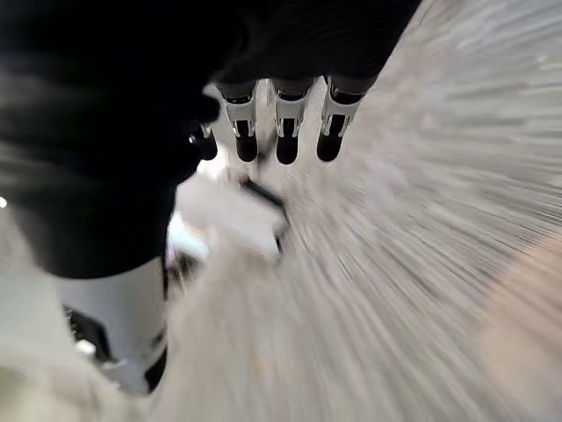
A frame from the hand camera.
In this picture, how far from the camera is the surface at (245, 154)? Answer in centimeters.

Roughly 20 cm from the viewpoint.

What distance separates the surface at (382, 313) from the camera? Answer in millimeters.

Somewhere near 891 mm.

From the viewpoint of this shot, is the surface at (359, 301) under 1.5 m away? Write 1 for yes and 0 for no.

1

